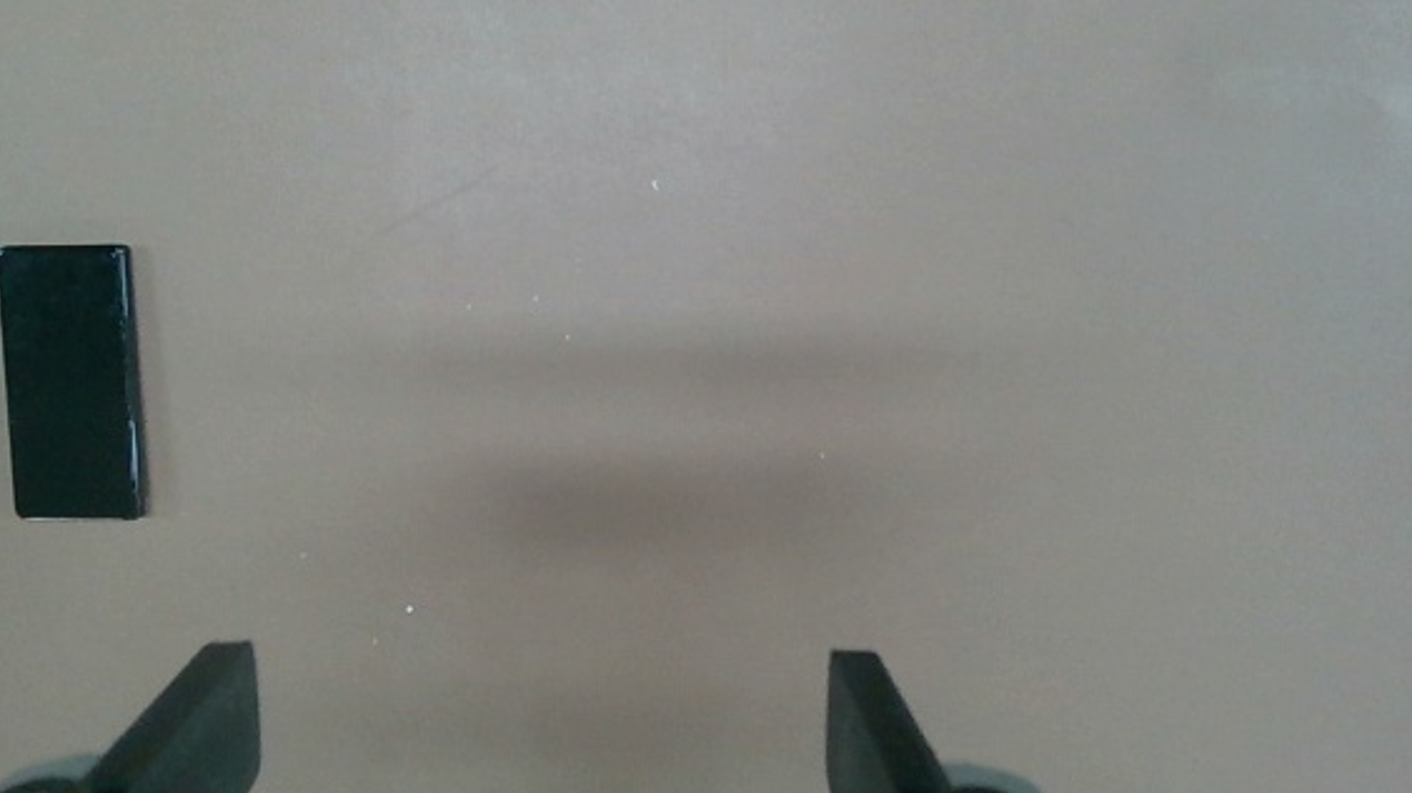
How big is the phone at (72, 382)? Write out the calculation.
Physical size ≈ 15.4 cm
Edges: (63, 247), (82, 517)
Size in pixels = √((82 − 63)² + (517 − 247)²) = 271 px
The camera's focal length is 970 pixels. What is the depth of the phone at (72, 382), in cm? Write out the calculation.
Distance from the camera = focal length × physical size ÷ size in pixels = 970 × 15.4 ÷ 271 = 55.1 cm
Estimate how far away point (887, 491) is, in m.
0.56
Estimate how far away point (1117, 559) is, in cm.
56.3
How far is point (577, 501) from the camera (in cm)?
55.7
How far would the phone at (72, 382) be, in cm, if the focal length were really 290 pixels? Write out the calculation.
Distance from the camera = focal length × physical size ÷ size in pixels = 290 × 15.4 ÷ 271 = 16.5 cm
